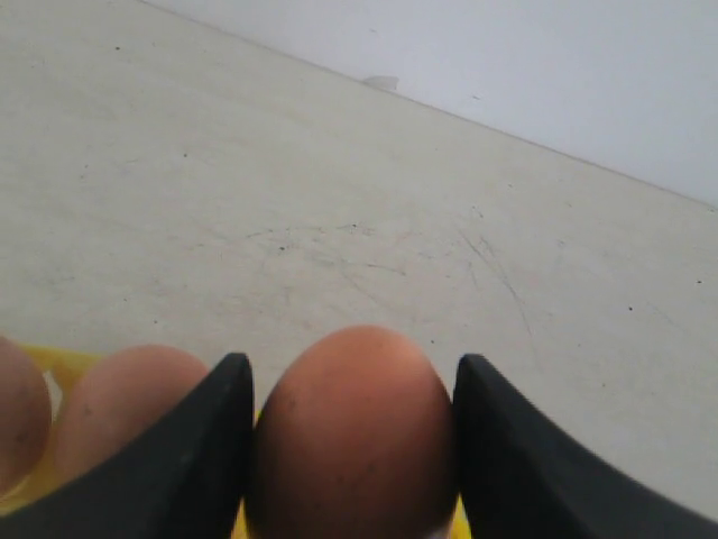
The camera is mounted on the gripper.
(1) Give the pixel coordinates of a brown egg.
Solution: 352,437
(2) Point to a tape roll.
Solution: can't see any tape roll
